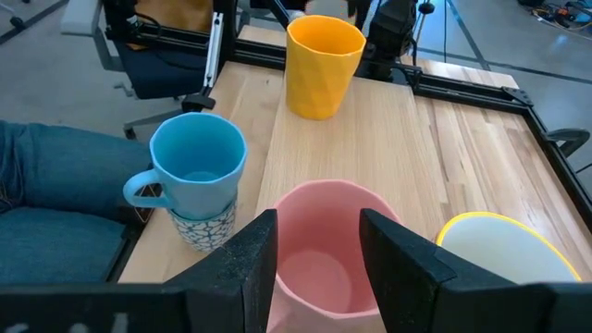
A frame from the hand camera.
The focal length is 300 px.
with the yellow-dotted white mug at <486, 237> stationary, does the gripper need to move left to line up with it?
Answer: No.
If the blue mug at <198, 143> is your reference, is the pink mug at <311, 216> up or down in this image?
Answer: Down.
The patterned mug at <206, 232> is fixed. To meet it, should the pink mug at <311, 216> go farther from the camera or closer to the camera? Reply with one of those two words.
Answer: Farther.
Given that the blue mug at <198, 143> won't move, must the yellow-dotted white mug at <486, 237> go left or right to reach it?
Answer: Left.
